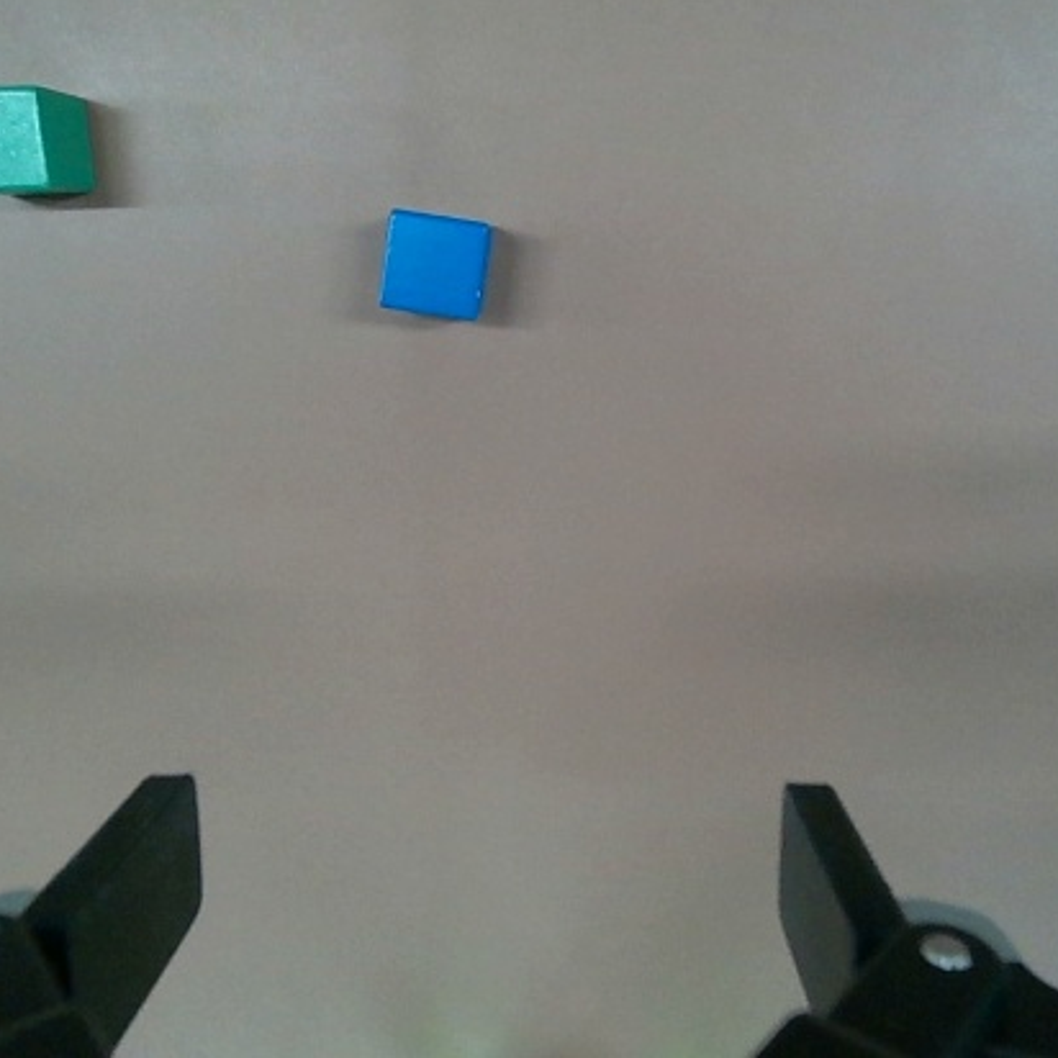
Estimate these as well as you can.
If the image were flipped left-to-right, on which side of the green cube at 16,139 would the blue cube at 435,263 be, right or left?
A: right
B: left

B

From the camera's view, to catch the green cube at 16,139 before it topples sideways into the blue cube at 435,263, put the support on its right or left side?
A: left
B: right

B

